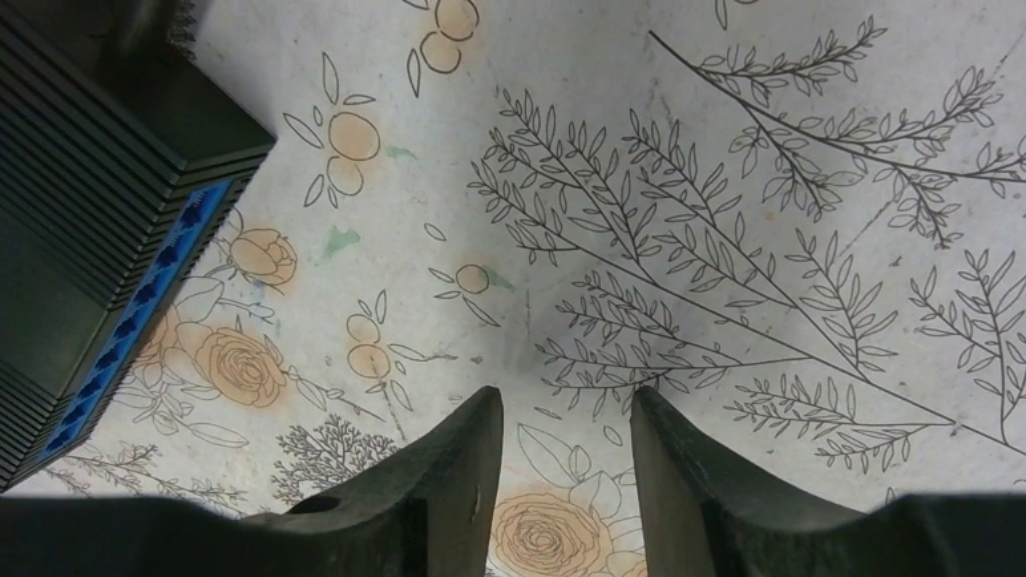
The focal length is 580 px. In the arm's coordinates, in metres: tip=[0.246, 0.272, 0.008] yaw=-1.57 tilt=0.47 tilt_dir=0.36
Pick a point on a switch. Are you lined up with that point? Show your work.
Switch: pixel (95, 200)
Spot straight below the gripper: (569, 385)
Offset right in the picture ≈ -0.096 m
Offset up in the picture ≈ 0.054 m
Picture right, in the arm's axes = (cos(yaw), sin(yaw)) = (cos(-1.57), sin(-1.57)) = (0.001, -1.000)
Picture up, in the arm's axes = (-sin(yaw), cos(yaw)) = (1.000, 0.001)
Move = offset right * picture right + offset up * picture up = -0.096 * (0.001, -1.000) + 0.054 * (1.000, 0.001) = (0.054, 0.096) m
New position = tip + move = (0.246, 0.272) + (0.054, 0.096) = (0.300, 0.368) m
Distance to move = sqrt(0.054^2 + 0.096^2) = 0.110 m
Lined up (within 0.02 m)? 0.110 >= 0.02, so no
